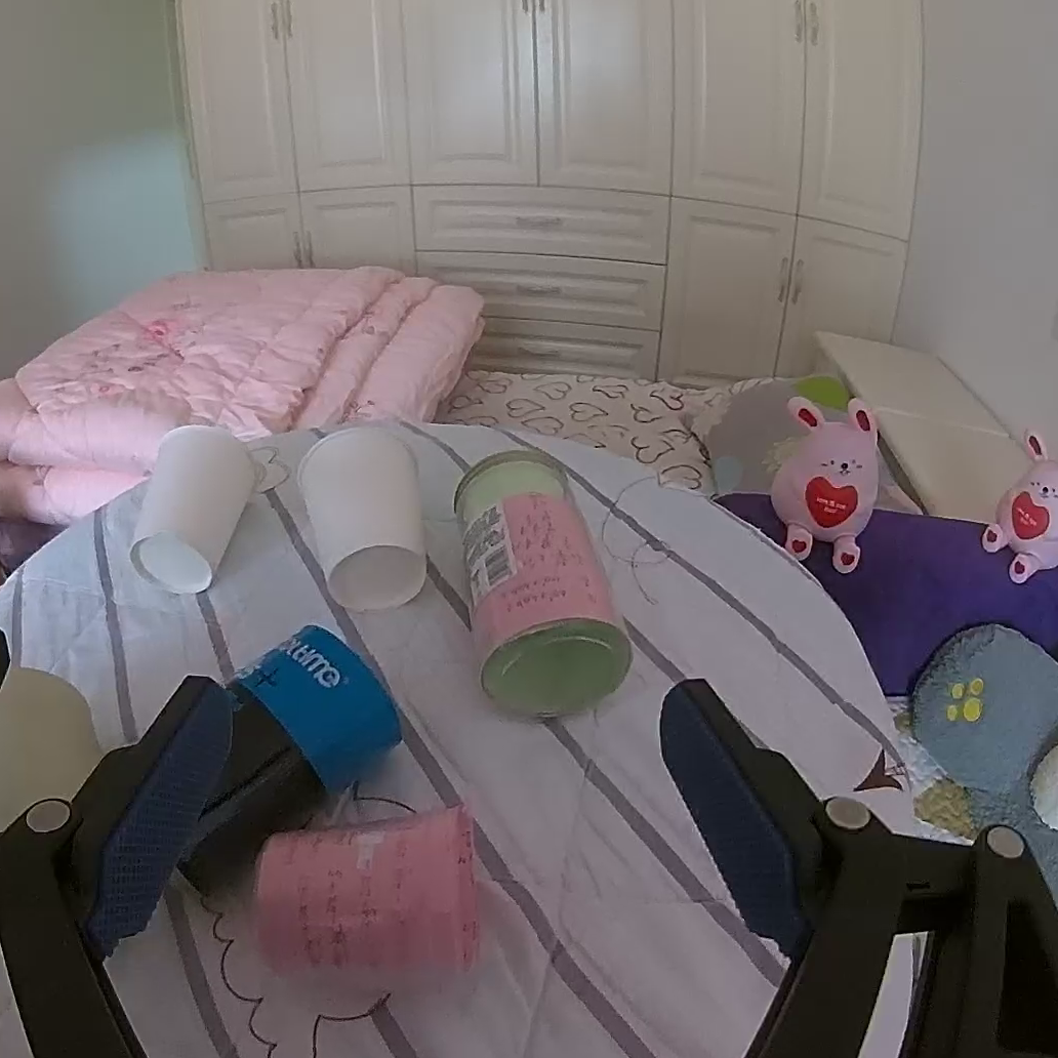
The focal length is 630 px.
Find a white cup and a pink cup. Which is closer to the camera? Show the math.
White cup: at (360, 486), depth ≈ 33.5 cm
Pink cup: at (382, 897), depth ≈ 16.3 cm
Comparison: 16.3 < 33.5
Answer: pink cup
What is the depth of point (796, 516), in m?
0.57
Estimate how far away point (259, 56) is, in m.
1.58
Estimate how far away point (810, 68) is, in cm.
121.0
